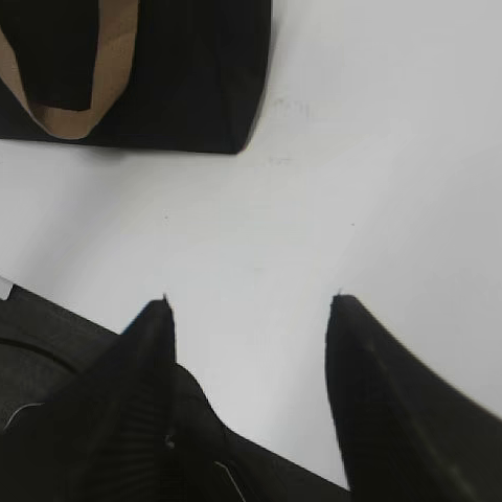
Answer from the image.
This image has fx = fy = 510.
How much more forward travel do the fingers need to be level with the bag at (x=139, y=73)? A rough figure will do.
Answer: 29 cm.
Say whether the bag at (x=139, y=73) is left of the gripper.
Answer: Yes.
